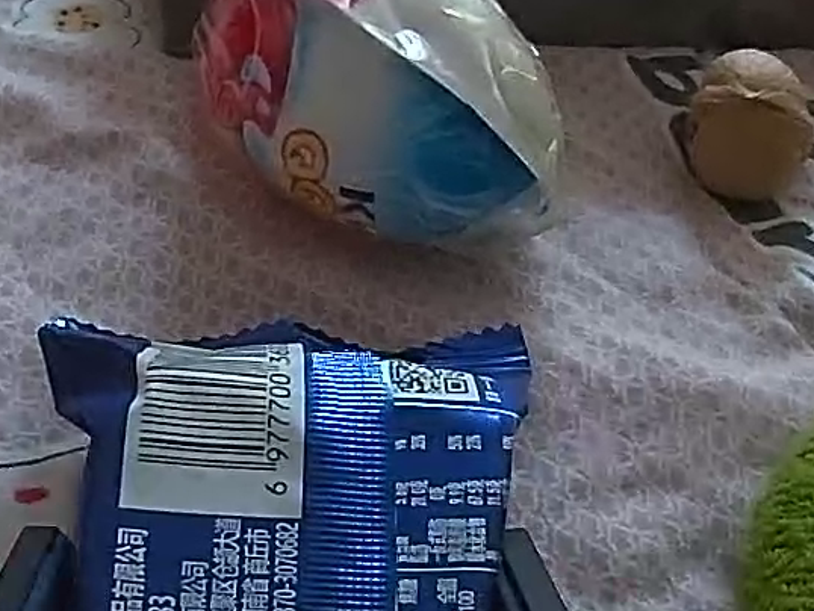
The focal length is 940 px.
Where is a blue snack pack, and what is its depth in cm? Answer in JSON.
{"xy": [294, 502], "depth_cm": 10.9}
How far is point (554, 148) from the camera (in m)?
0.151
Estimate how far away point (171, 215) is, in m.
0.168
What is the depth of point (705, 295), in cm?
16.3
